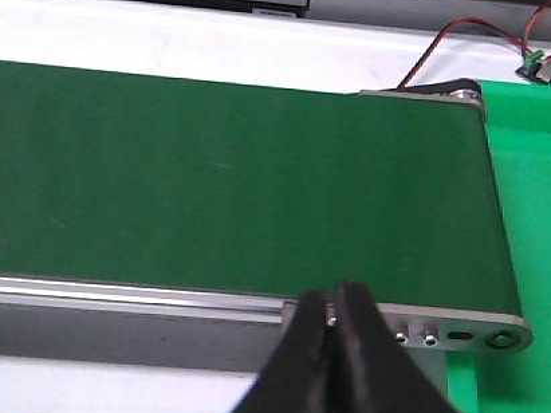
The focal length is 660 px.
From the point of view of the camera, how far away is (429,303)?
0.977 feet

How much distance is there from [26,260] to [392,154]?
0.19 m

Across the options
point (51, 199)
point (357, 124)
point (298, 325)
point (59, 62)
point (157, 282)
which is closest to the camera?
point (298, 325)

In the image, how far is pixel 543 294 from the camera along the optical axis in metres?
0.38

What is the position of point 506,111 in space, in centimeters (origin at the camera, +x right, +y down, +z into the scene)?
(16.6, -6.8, 46.3)

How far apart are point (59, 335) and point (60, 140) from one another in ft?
0.33

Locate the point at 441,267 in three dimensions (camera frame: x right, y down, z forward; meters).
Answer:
(0.079, 0.029, 0.311)

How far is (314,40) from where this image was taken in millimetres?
543

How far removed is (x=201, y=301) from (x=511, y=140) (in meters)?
0.28

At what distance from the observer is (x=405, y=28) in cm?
55.9

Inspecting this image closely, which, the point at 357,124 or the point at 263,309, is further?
the point at 357,124

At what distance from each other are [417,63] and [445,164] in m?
0.18

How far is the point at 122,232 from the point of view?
1.047 feet

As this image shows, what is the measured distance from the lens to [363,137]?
0.37 meters

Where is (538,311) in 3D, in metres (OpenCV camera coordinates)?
(0.150, 0.060, 0.372)

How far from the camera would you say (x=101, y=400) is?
339 millimetres

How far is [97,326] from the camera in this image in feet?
1.07

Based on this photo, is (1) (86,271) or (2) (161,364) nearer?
(1) (86,271)

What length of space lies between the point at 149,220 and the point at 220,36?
0.26 metres

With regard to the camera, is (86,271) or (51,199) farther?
(51,199)

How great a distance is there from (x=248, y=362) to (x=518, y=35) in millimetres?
380

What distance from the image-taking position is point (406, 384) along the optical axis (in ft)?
0.27

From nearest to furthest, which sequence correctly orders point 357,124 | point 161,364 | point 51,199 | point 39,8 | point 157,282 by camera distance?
point 157,282, point 51,199, point 161,364, point 357,124, point 39,8
